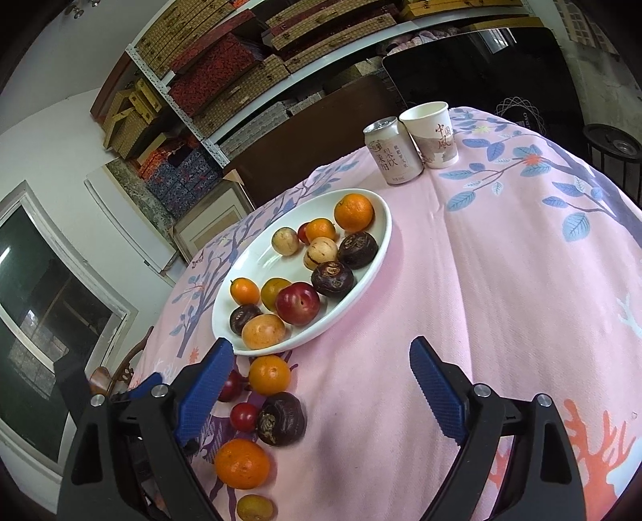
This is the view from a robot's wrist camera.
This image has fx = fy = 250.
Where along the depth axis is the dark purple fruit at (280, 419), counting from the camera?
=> 161 millimeters
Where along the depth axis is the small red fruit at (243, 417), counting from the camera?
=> 176 millimeters
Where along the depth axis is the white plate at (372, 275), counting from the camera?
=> 196 millimeters
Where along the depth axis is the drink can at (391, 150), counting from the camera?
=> 292 millimeters
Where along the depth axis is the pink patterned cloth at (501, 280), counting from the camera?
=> 149 millimeters
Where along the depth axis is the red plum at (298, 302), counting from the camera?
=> 215 millimeters
